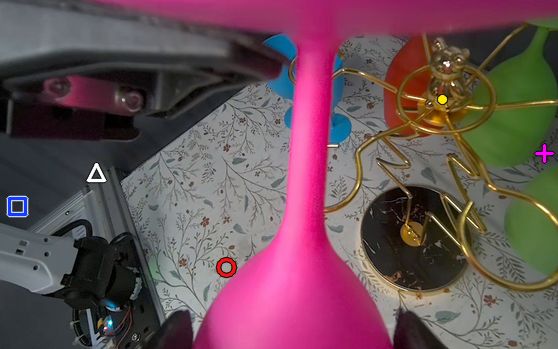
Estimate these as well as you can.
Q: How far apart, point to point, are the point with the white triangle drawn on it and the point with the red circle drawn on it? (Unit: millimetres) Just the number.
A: 443
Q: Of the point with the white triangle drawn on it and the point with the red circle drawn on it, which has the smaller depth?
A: point with the red circle drawn on it
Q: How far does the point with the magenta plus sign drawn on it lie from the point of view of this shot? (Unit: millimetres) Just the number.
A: 444
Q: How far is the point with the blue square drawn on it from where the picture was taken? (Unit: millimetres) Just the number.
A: 688
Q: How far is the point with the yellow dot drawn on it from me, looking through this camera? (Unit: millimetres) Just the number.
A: 203
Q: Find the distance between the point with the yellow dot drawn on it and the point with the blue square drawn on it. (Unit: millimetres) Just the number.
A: 855
